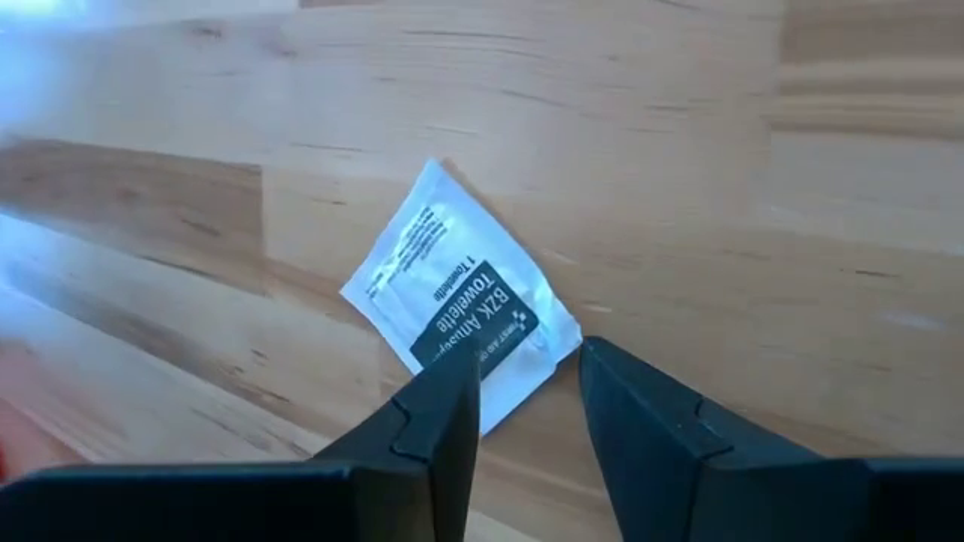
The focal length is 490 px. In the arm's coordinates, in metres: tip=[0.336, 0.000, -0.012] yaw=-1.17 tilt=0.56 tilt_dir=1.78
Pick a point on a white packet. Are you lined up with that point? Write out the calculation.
White packet: at (446, 286)
Going straight down, the gripper lands at: (538, 356)
Offset right in the image ~ -0.024 m
Offset up in the image ~ 0.012 m
Image right, in the arm's axes = (cos(yaw), sin(yaw)) = (cos(-1.17), sin(-1.17)) = (0.390, -0.921)
Image up, in the arm's axes = (-sin(yaw), cos(yaw)) = (0.921, 0.390)
Move = offset right * image right + offset up * image up = -0.024 * (0.390, -0.921) + 0.012 * (0.921, 0.390) = (0.002, 0.027) m
Goal = tip + move = (0.336, 0.000) + (0.002, 0.027) = (0.338, 0.027) m
Length of the move = sqrt(0.002**2 + 0.027**2) = 0.027 m
Lined up (within 0.02 m)? 0.027 >= 0.02, so no
